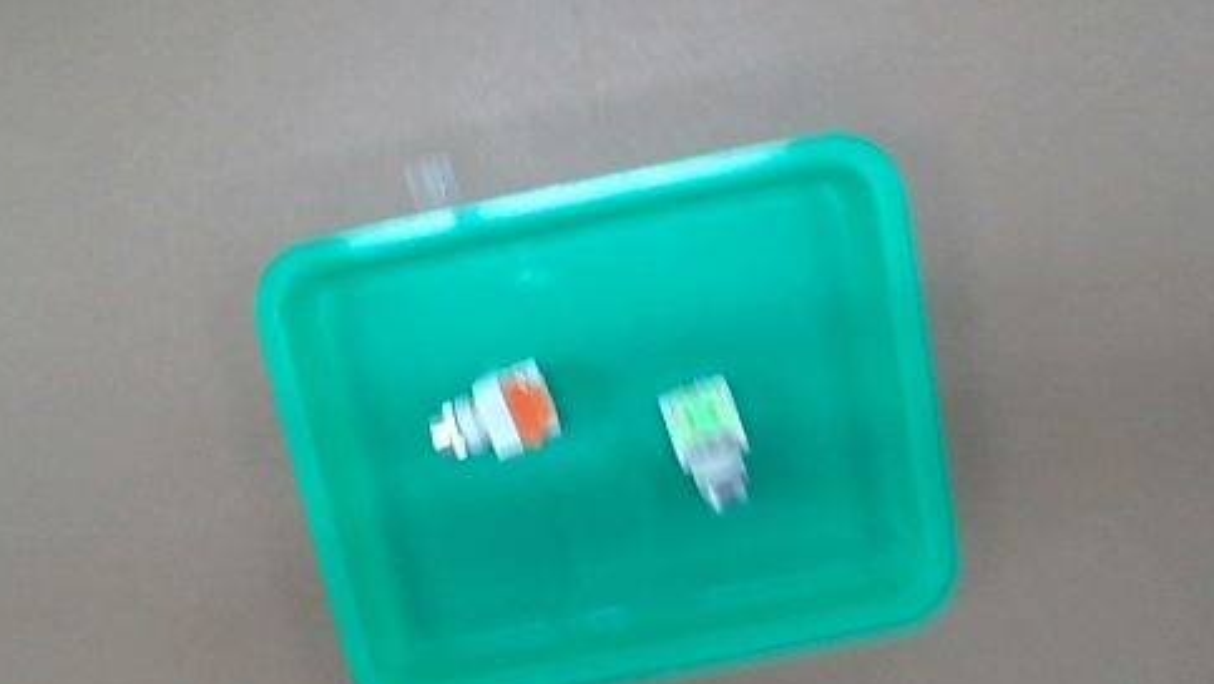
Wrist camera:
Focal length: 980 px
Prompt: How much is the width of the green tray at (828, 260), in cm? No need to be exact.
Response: The green tray at (828, 260): about 33cm.

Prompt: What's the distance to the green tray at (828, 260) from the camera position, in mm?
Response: Around 511mm.

